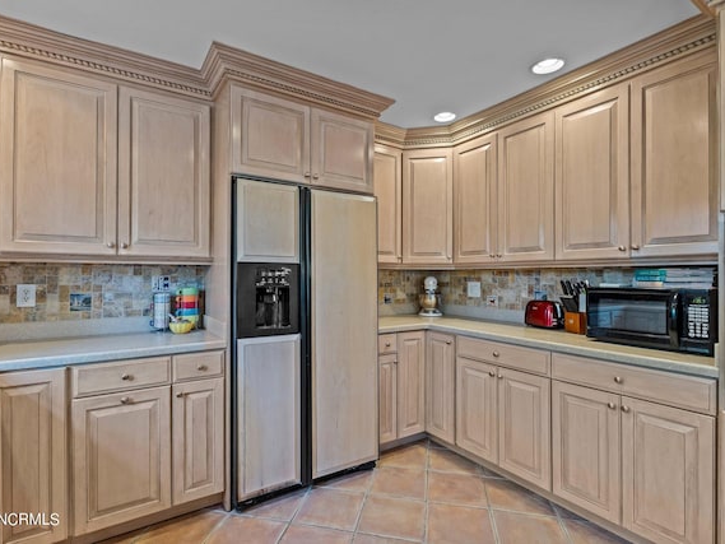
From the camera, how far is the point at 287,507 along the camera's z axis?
2.11 m

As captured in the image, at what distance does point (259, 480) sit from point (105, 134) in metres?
2.04

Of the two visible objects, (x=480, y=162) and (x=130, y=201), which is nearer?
(x=130, y=201)

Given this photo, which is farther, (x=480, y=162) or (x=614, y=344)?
(x=480, y=162)

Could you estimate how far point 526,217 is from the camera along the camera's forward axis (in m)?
2.57

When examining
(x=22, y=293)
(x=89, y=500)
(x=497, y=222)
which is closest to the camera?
(x=89, y=500)

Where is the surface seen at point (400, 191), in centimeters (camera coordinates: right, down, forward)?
(30, -65, 311)

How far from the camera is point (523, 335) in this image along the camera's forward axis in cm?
233

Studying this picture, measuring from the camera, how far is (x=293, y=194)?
2203 mm

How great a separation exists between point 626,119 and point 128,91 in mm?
2677

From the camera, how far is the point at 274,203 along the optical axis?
7.02 feet

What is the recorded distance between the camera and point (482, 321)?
3.02 meters

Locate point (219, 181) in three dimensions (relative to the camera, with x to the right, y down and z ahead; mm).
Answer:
(-818, -517, 2181)

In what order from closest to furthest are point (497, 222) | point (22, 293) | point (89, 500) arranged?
point (89, 500)
point (22, 293)
point (497, 222)

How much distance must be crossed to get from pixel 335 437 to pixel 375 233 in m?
1.30

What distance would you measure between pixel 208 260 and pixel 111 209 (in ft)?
1.84

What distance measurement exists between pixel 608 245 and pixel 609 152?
1.67 ft

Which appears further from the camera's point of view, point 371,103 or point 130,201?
point 371,103

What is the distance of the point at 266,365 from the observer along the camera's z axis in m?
2.12

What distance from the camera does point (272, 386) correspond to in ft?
7.01

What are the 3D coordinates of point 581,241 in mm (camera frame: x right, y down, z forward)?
(1270, -178, 2270)

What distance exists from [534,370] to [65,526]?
94.9 inches

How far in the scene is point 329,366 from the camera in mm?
2328
